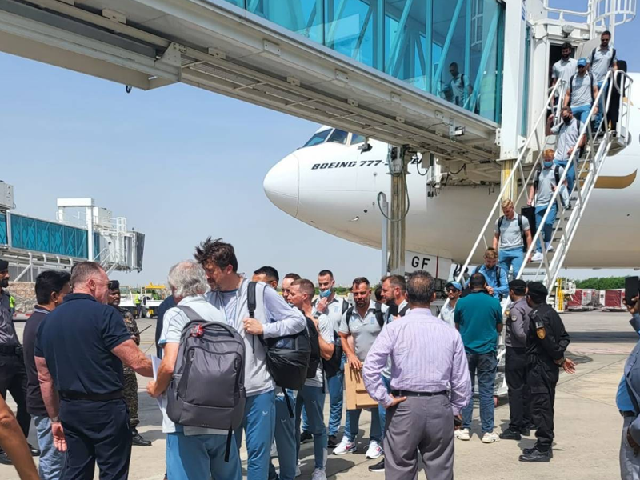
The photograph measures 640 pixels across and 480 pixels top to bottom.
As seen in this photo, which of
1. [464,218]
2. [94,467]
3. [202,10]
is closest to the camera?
[94,467]

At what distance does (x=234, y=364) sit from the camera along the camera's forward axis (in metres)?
3.05

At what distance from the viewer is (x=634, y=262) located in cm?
1428

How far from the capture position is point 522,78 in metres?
10.3

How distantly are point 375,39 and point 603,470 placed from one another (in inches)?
227

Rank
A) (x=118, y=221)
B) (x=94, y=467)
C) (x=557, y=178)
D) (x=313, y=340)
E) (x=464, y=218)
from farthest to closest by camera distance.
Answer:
(x=118, y=221) → (x=464, y=218) → (x=557, y=178) → (x=313, y=340) → (x=94, y=467)

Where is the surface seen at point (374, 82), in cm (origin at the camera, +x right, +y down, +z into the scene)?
(72, -206, 790)

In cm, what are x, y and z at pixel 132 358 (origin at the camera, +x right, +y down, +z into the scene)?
(-109, 69, 351)

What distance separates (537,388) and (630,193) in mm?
7862

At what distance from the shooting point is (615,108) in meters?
10.0

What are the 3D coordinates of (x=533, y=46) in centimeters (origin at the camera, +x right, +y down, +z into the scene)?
(375, -340, 1062)

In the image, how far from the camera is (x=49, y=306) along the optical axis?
15.6ft

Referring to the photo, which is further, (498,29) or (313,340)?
(498,29)

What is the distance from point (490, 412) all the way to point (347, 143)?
826 centimetres

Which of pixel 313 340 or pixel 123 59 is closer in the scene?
pixel 313 340

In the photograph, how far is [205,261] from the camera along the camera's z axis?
365cm

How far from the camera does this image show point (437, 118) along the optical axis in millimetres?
9125

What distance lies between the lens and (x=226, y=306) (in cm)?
381

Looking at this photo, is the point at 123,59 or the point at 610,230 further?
the point at 610,230

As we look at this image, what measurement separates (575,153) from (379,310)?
201 inches

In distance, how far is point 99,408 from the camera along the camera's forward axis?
3.47 metres

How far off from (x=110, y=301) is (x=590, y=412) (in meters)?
5.81

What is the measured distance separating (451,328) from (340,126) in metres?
5.98
